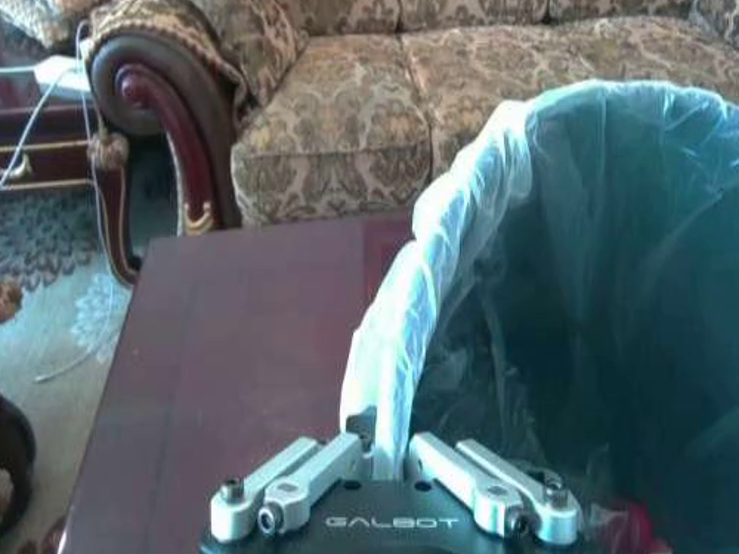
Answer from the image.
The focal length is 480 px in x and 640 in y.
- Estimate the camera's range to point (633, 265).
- 306 mm.
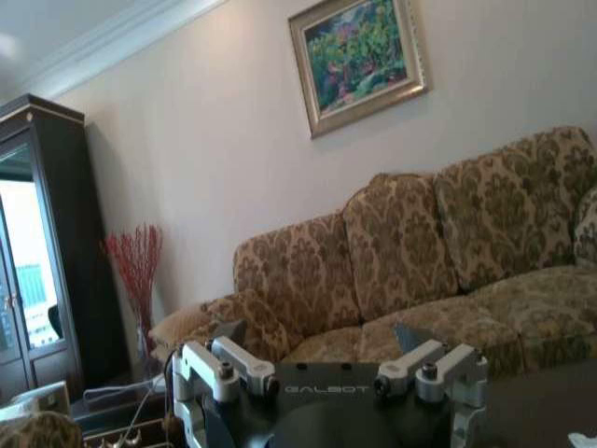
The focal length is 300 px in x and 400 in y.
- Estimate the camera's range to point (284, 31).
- 2148 mm.
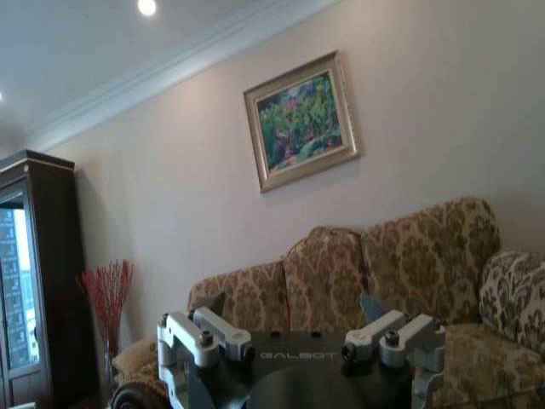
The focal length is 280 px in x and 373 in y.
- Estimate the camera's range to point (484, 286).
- 1465 mm.
